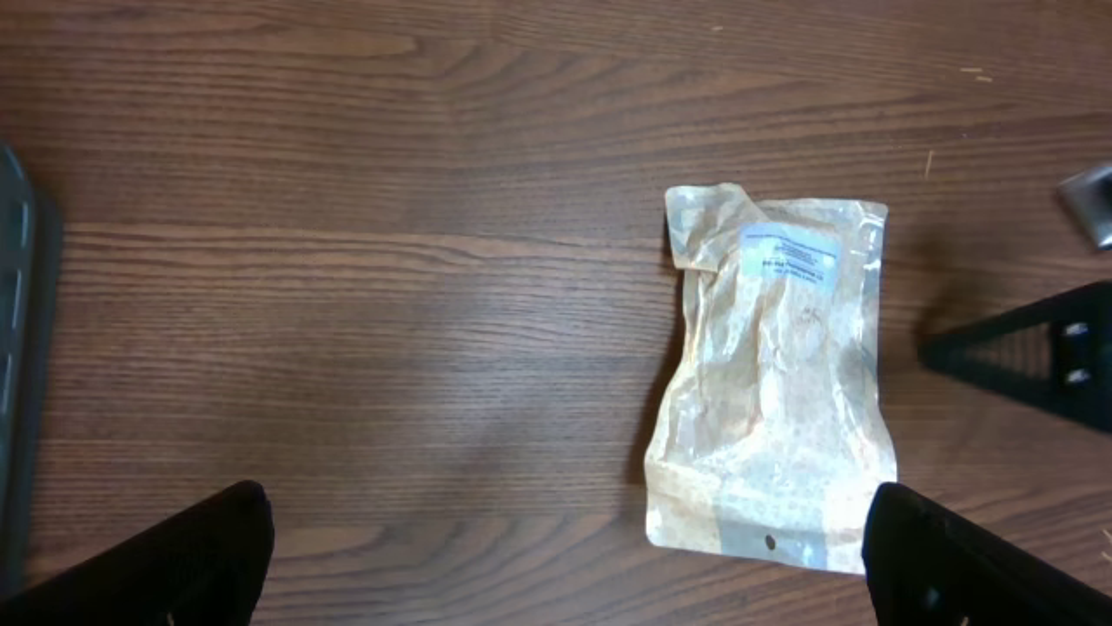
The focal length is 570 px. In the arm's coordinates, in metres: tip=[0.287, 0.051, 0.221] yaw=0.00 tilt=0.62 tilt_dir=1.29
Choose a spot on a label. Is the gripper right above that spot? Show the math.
Label: at (786, 251)
Where the gripper would land: (476, 428)
Gap right in the image ≈ 0.175 m
Gap up in the image ≈ 0.105 m
Image right, in the arm's axes = (cos(yaw), sin(yaw)) = (cos(0.00), sin(0.00)) = (1.000, 0.000)
Image up, in the arm's axes = (-sin(yaw), cos(yaw)) = (0.000, 1.000)
Move = gap right × image right + gap up × image up = 0.175 × (1.000, 0.000) + 0.105 × (0.000, 1.000) = (0.175, 0.105) m
Goal = tip + move = (0.287, 0.051) + (0.175, 0.105) = (0.462, 0.156) m
Length of the move = √(0.175² + 0.105²) = 0.204 m
Lined up (within 0.02 m)? 0.204 ≥ 0.02, so no
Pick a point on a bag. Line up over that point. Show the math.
Bag: at (770, 458)
Where the gripper would land: (476, 428)
Gap right in the image ≈ 0.158 m
Gap up in the image ≈ -0.013 m
Image right, in the arm's axes = (cos(yaw), sin(yaw)) = (cos(0.00), sin(0.00)) = (1.000, 0.000)
Image up, in the arm's axes = (-sin(yaw), cos(yaw)) = (0.000, 1.000)
Move = gap right × image right + gap up × image up = 0.158 × (1.000, 0.000) + (-0.013) × (0.000, 1.000) = (0.158, -0.013) m
Goal = tip + move = (0.287, 0.051) + (0.158, -0.013) = (0.445, 0.038) m
Length of the move = √(0.158² + (-0.013)²) = 0.159 m
Lined up before the move (within 0.02 m)? 0.159 ≥ 0.02, so no
